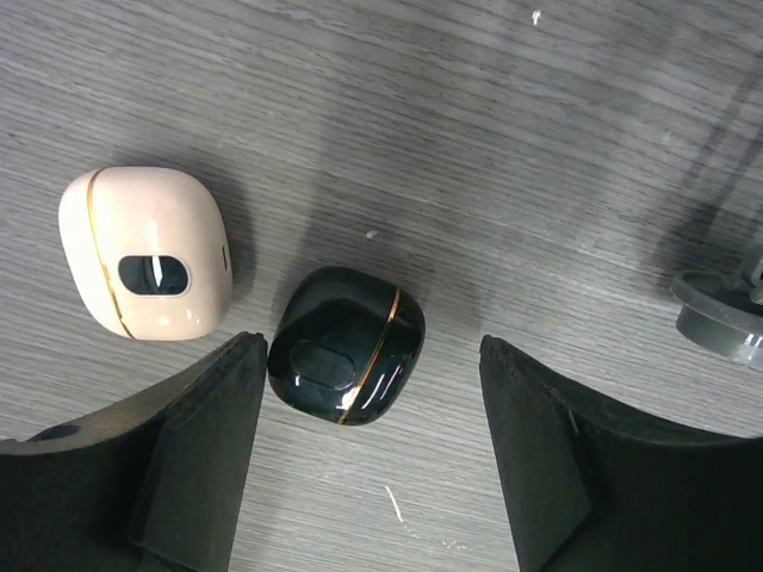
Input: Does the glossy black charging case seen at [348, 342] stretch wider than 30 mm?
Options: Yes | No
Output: Yes
